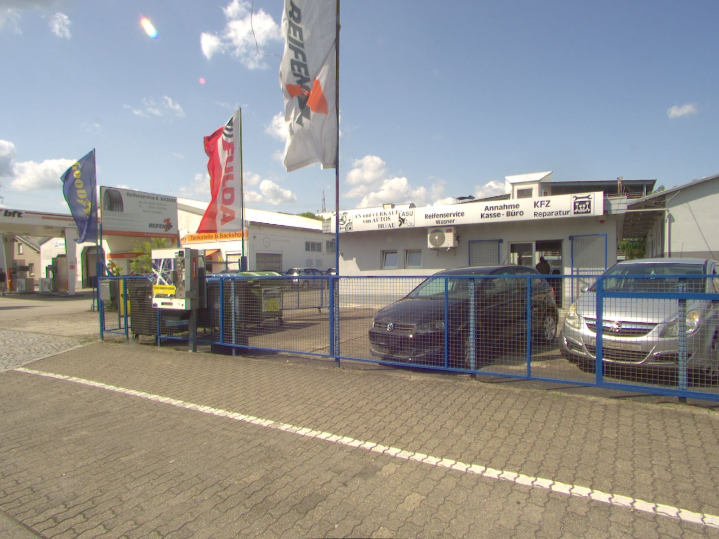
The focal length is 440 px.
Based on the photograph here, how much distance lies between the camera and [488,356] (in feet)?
23.8

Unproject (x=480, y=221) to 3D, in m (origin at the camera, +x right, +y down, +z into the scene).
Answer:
(3.78, -1.45, 13.93)

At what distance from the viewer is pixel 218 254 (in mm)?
31461

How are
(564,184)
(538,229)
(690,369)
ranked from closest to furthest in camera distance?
(690,369) < (538,229) < (564,184)

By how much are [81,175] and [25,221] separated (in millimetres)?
12094

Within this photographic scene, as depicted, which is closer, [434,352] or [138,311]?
[434,352]

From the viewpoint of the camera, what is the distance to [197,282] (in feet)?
25.1

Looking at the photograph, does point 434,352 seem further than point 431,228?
No

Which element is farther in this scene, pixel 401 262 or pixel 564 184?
pixel 564 184

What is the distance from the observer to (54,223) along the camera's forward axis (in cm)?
2671

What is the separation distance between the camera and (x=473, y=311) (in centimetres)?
526

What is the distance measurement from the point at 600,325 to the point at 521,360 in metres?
2.26

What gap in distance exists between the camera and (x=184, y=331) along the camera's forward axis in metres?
9.59

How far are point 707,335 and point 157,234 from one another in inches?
411

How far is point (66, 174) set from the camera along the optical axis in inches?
655

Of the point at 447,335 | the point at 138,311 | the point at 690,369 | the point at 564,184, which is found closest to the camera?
the point at 690,369

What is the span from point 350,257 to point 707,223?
933 inches

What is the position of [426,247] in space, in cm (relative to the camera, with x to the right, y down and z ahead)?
(236, -73, 1557)

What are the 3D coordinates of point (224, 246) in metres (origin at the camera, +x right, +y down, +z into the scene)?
(-9.57, -1.55, 31.19)

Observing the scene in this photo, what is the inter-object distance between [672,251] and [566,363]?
2731 centimetres

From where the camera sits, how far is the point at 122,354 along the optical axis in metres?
7.49

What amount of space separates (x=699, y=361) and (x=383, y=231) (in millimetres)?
12110

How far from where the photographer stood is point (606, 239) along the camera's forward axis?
12.5 meters
